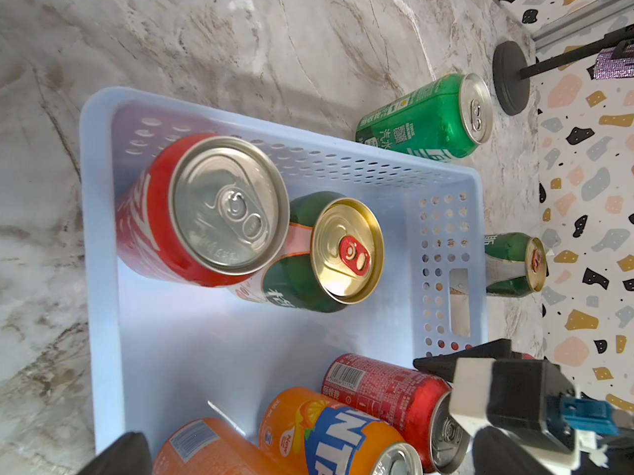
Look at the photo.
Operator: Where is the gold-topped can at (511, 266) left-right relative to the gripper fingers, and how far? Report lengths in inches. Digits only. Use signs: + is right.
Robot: 7.9
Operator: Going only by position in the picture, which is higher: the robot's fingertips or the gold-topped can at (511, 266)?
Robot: the gold-topped can at (511, 266)
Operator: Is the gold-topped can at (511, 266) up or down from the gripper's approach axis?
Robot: down
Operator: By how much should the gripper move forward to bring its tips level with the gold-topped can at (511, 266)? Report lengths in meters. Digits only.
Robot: 0.231
